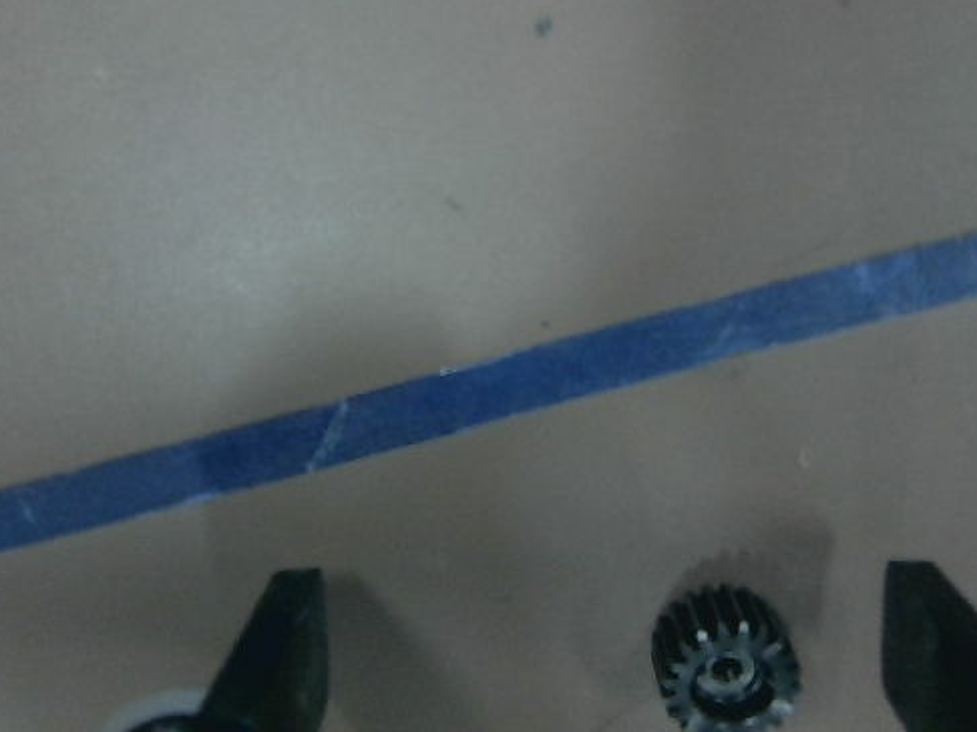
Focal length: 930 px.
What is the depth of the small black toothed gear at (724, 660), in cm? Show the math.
Real size ≈ 2.1 cm
Edges: (656, 679), (788, 643)
Size in the image = √((788 − 656)² + (679 − 643)²) = 137 px
Depth = focal length × real size ÷ size in the image = 930 × 2.1 ÷ 137 = 14.3 cm
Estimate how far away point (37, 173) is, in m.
0.130
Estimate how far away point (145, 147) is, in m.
0.130
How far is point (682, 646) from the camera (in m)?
0.144
